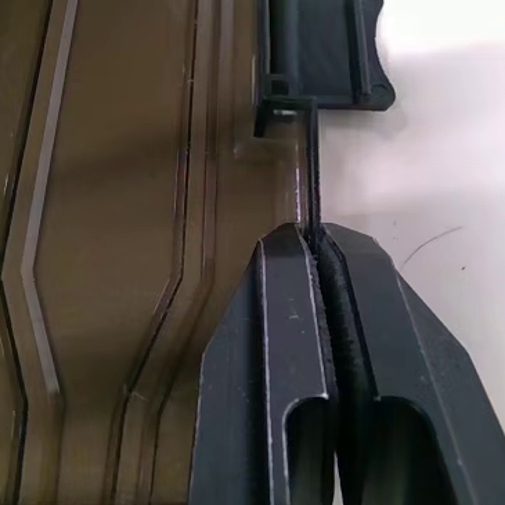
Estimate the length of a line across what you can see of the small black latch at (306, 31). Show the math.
True size ≈ 2.5 cm
Edge pixels: (257, 31), (374, 33)
Apparent size = √((374 - 257)² + (33 - 31)²) = 117 px
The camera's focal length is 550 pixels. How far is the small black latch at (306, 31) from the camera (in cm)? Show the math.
Distance from the camera = focal length × true size / apparent size = 550 × 2.5 / 117 = 11.8 cm
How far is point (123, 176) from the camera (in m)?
0.108
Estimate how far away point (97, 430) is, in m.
0.087
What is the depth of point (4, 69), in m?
0.115
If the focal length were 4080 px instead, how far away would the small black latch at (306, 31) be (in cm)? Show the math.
Distance from the camera = focal length × true size / apparent size = 4080 × 2.5 / 117 = 87.2 cm
